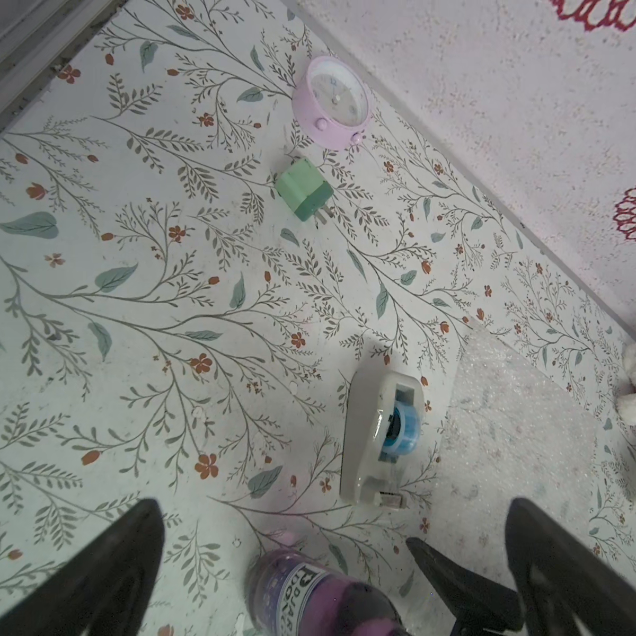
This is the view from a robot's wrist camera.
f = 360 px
How far away is the bubble wrap @ [518, 435] from the hand's fingertips? Round it.
The bubble wrap @ [518, 435] is located 43 cm from the end effector's fingertips.
How far away is the purple bottle @ [306, 599] from the hand's fingertips? Round it.
The purple bottle @ [306, 599] is located 16 cm from the end effector's fingertips.
